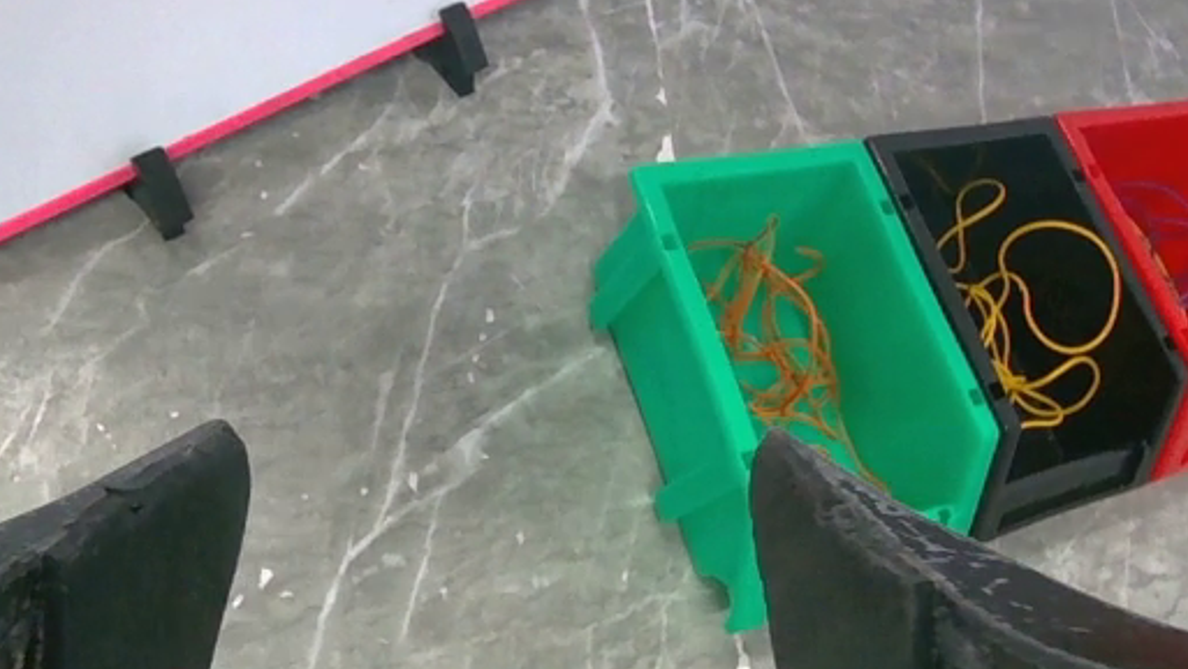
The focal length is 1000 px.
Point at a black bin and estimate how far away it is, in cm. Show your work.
Location: (992, 153)
Edges: (990, 126), (1093, 498)
Size in pixels = sqrt((1093 - 990)**2 + (498 - 126)**2) = 386 px
Physical size ~ 17.9 cm
Distance = focal length * physical size / size in pixels = 1000 * 17.9 / 386 = 46.4 cm
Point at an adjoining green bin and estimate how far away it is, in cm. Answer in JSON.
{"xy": [707, 200], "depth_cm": 42.2}
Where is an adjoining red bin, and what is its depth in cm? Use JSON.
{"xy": [1163, 163], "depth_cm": 53.6}
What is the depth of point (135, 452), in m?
0.374
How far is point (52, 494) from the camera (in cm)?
35.9
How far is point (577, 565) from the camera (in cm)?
40.8
